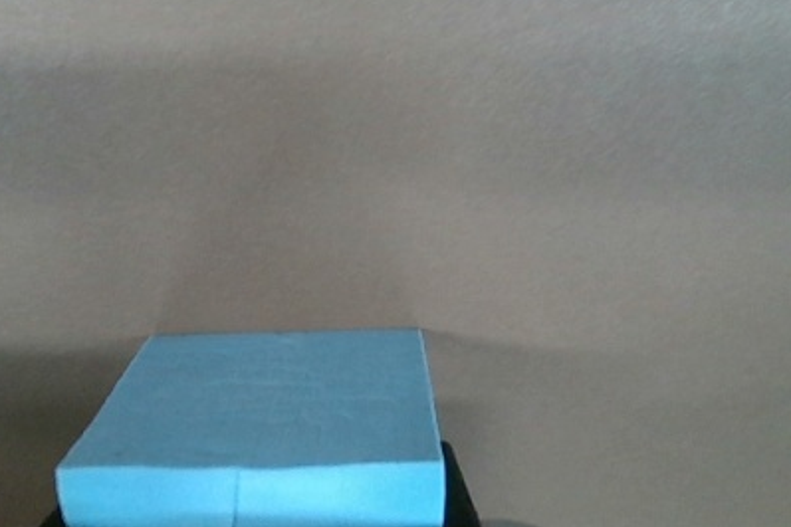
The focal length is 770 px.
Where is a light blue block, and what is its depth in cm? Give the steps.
Location: (252, 486)
Endpoints: (60, 500), (443, 500)
Size in the image = 443 − 60 = 383 px
True size ≈ 5.8 cm
Depth = focal length × true size / size in the image = 770 × 5.8 / 383 = 11.7 cm
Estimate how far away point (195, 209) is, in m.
0.16
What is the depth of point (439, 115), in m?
0.16
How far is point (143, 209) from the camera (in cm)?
16.4
